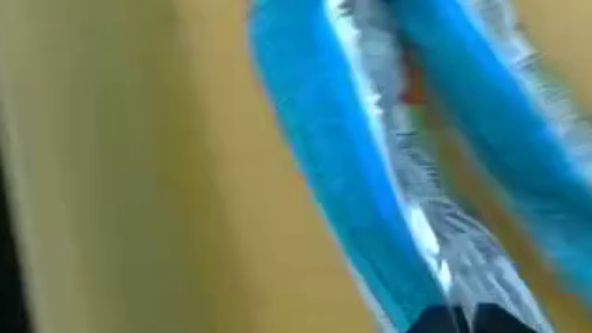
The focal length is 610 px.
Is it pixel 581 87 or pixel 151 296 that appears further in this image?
pixel 151 296

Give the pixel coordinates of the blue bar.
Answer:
(342, 155)

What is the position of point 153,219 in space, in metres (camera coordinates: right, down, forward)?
(-0.040, 0.016, 0.184)

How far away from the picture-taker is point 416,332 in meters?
0.089

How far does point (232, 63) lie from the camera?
19.0cm

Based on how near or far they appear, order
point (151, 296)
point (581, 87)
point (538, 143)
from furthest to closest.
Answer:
1. point (151, 296)
2. point (581, 87)
3. point (538, 143)

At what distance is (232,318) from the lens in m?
0.178

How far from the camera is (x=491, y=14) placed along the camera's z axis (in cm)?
13.7

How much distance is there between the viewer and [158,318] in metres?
0.175

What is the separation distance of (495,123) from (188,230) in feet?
0.312

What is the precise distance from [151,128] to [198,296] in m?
0.051

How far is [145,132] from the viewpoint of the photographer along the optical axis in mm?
191

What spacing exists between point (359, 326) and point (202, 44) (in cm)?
9.7

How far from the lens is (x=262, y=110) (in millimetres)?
185

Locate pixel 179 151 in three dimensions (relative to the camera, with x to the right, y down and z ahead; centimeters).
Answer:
(-3.3, -0.4, 19.0)

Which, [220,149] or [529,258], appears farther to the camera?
[220,149]

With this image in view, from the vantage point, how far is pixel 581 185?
5.05 inches

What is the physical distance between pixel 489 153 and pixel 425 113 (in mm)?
20
